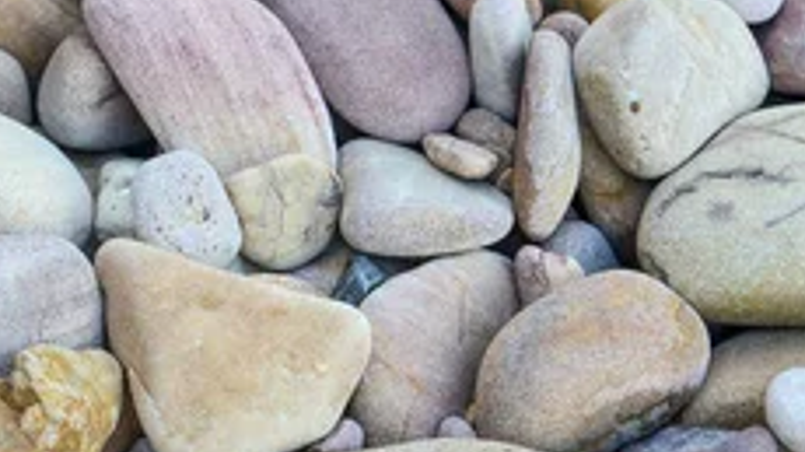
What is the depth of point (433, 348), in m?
0.54
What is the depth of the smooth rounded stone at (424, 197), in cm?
55.4
